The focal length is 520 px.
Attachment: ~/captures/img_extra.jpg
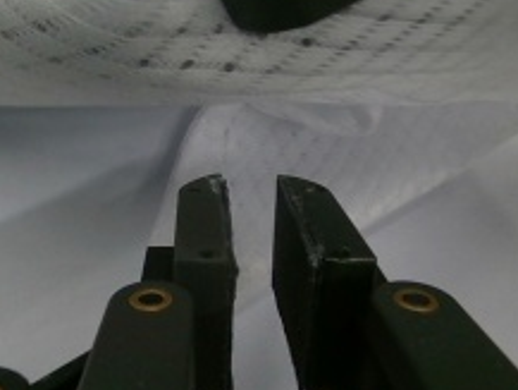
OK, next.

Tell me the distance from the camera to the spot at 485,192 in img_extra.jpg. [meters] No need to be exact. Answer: 0.17 meters
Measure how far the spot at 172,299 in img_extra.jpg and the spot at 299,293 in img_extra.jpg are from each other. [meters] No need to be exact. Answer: 0.02 meters
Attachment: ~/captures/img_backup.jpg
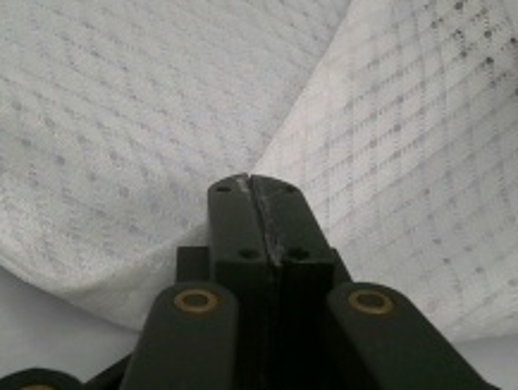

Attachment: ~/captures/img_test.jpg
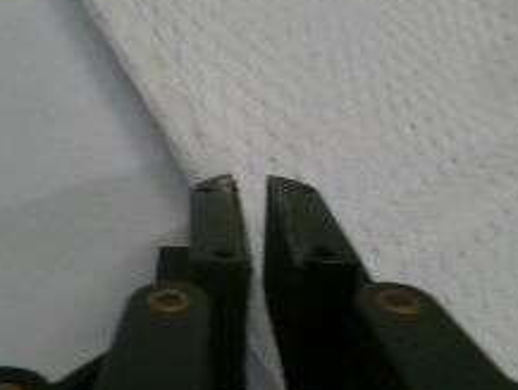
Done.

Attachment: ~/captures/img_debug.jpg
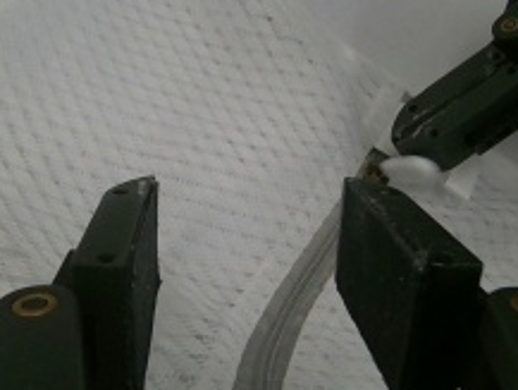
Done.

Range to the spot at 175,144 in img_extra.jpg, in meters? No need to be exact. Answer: 0.14 meters
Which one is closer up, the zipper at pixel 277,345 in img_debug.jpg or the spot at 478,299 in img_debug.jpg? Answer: the spot at 478,299 in img_debug.jpg
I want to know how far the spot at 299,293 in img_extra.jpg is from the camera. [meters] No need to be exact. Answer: 0.08 meters
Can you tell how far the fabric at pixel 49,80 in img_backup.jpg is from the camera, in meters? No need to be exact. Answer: 0.11 meters
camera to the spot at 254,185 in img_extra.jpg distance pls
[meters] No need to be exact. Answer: 0.14 meters
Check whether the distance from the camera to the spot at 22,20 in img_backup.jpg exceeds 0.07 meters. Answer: yep
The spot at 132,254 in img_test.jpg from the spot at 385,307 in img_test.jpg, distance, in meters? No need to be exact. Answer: 0.06 meters
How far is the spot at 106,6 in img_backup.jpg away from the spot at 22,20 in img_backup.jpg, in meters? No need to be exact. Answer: 0.02 meters
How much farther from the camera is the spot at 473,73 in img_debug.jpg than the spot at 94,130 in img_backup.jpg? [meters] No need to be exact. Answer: 0.07 meters
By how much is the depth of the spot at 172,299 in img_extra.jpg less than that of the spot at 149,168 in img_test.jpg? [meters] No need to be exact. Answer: 0.05 meters
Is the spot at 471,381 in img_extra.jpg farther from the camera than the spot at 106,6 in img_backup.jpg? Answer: nope
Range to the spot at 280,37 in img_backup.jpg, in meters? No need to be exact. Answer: 0.14 meters
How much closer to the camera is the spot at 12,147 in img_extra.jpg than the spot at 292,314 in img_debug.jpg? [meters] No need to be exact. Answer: 0.04 meters
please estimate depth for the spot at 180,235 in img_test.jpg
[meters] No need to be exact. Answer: 0.12 meters
